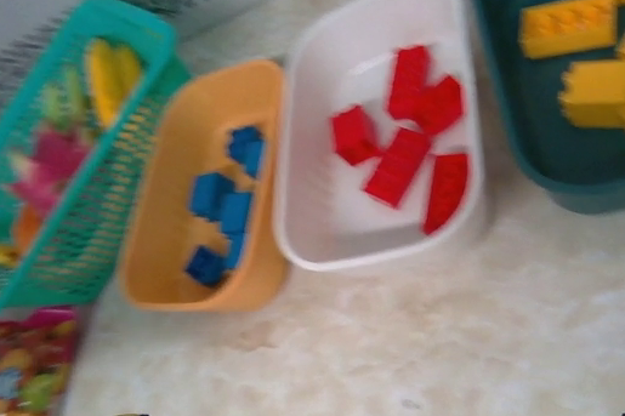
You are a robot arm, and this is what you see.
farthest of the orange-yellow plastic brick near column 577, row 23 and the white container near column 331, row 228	The white container.
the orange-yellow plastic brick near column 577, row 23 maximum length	6.8 centimeters.
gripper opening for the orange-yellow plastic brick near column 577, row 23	4.0 centimeters.
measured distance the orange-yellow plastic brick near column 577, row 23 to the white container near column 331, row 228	25.2 centimeters.
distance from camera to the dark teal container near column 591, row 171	33.5 centimeters.
